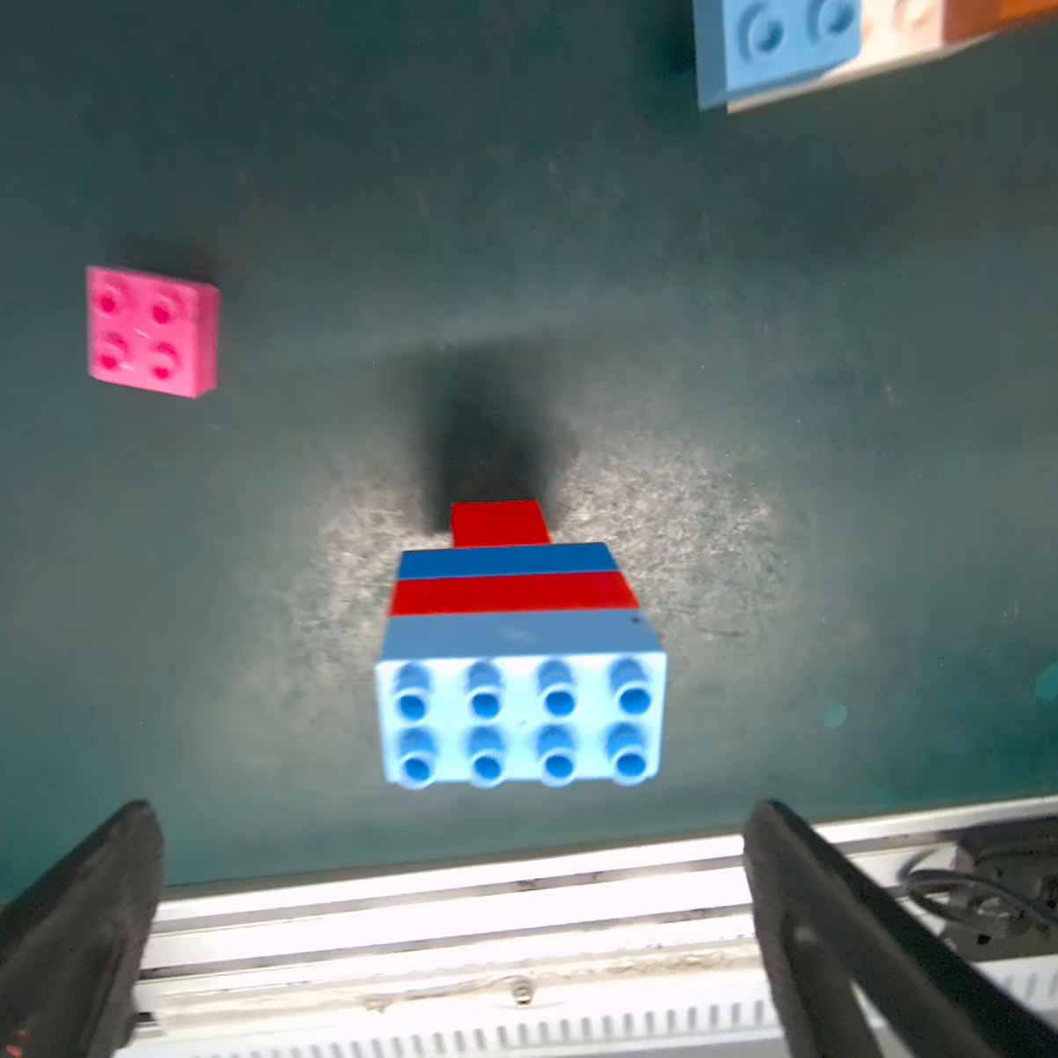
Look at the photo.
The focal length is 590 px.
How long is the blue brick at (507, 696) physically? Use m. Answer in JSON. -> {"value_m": 0.062}
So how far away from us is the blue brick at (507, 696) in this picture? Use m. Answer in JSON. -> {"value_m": 0.129}
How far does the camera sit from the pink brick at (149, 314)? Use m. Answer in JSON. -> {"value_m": 0.183}
